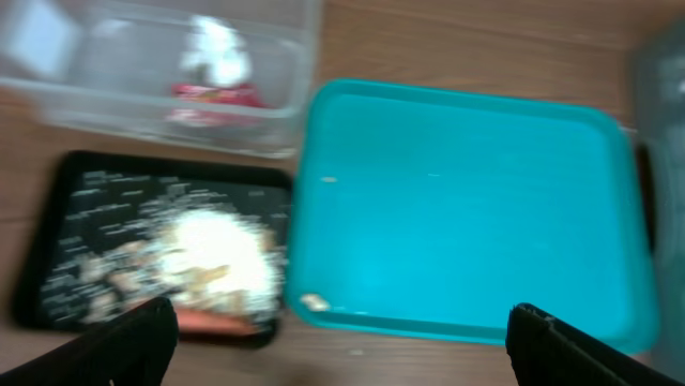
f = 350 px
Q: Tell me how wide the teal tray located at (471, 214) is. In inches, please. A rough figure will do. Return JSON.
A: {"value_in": 17}
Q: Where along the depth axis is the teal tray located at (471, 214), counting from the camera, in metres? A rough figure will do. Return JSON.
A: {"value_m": 0.42}
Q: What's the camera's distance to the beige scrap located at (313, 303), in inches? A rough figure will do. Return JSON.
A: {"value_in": 15}
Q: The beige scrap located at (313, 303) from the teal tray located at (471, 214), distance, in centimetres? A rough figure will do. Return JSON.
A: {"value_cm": 21}
